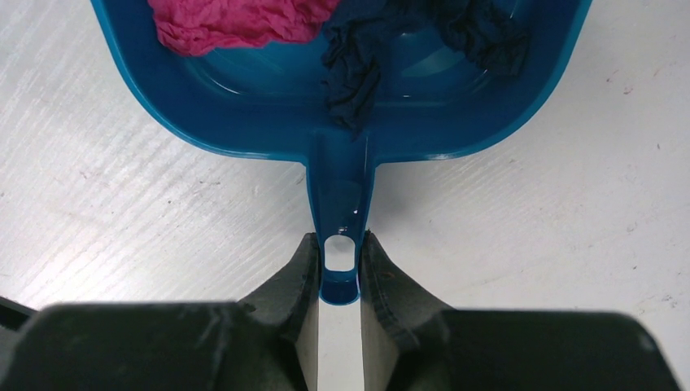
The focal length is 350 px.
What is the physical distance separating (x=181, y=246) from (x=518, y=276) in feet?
0.55

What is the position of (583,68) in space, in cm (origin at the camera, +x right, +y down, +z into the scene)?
(8.1, -4.3, 11.6)

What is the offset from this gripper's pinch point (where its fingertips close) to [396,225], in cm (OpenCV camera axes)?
(2.6, -0.5, 0.7)

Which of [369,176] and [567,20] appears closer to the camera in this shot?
[567,20]

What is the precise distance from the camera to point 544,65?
0.296 feet

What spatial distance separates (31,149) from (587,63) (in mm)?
201

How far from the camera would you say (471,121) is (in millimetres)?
106

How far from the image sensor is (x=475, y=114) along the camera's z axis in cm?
10.6

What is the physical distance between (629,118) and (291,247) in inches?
5.69

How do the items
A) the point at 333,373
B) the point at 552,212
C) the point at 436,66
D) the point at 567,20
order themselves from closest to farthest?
1. the point at 567,20
2. the point at 436,66
3. the point at 552,212
4. the point at 333,373

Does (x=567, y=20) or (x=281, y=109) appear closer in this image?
(x=567, y=20)

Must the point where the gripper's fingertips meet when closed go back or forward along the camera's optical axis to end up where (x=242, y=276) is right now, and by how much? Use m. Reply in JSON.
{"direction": "forward", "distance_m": 0.026}

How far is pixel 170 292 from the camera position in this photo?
0.18 meters

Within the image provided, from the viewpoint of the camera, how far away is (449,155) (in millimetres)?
104

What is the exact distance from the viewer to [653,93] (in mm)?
122

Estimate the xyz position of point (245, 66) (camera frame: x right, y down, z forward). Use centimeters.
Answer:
(-3.0, -4.1, 11.0)

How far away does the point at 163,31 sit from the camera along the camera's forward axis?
101 mm

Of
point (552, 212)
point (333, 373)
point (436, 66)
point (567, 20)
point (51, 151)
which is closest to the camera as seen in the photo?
point (567, 20)

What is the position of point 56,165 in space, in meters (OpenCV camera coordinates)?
(-0.111, -0.012, 0.136)

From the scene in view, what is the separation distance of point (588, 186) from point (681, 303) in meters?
0.12

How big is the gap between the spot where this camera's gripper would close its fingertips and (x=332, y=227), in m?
0.03

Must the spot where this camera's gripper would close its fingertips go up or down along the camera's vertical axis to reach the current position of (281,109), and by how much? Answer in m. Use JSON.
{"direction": "up", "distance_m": 0.046}

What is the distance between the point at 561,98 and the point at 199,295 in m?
0.19

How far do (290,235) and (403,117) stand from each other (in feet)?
0.25

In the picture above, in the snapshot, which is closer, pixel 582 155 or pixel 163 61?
pixel 163 61

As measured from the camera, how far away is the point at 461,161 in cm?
13.7

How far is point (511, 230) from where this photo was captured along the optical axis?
159 mm
